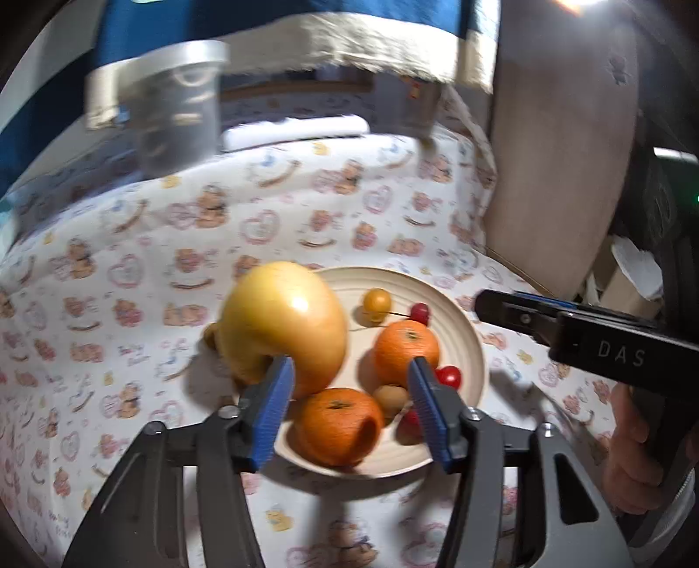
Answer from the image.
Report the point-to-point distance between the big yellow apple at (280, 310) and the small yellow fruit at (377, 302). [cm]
11
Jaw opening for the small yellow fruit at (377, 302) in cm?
3
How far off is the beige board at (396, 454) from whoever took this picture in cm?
15
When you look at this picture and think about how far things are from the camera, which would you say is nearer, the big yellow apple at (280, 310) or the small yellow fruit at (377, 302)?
big yellow apple
